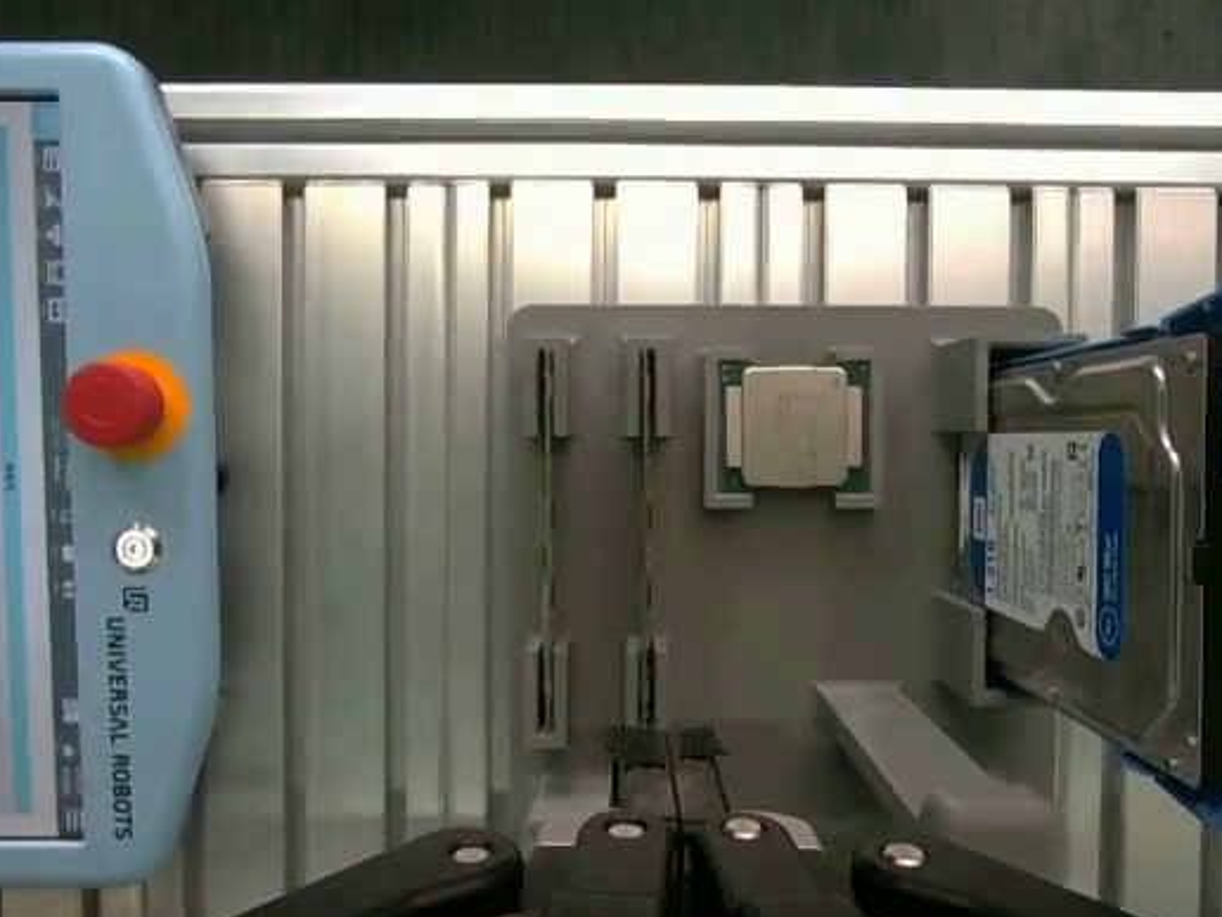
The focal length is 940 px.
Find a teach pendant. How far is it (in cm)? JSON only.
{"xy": [15, 453], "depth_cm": 32.4}
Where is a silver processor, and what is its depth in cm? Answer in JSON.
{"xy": [794, 422], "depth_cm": 33.6}
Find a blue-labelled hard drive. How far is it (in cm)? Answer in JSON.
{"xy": [1111, 572], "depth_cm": 23.7}
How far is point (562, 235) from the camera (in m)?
0.357
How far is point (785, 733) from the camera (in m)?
0.352
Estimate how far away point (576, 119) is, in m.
0.355
